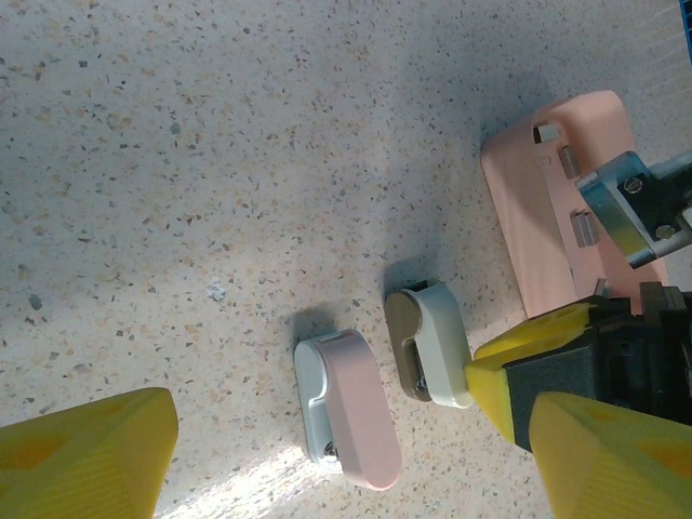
Is the staples @ (582, 227) left or right of the gripper, and by how much in centimeters? Number only. Count right as positive.
18.4
Align with the pink tray @ (530, 260): left or right?
right
i need the depth for the staples @ (582, 227)
Measure in centimeters. Number only.
33.6
